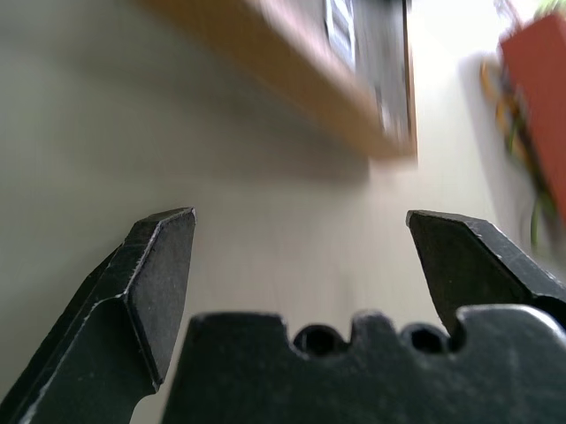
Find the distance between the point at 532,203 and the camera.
about 32.6 cm
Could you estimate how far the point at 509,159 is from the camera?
about 34.2 cm
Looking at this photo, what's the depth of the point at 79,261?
about 8.3 cm
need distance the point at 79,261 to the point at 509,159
about 38.5 cm
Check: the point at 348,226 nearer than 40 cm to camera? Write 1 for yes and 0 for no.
1
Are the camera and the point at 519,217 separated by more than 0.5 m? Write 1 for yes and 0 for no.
0
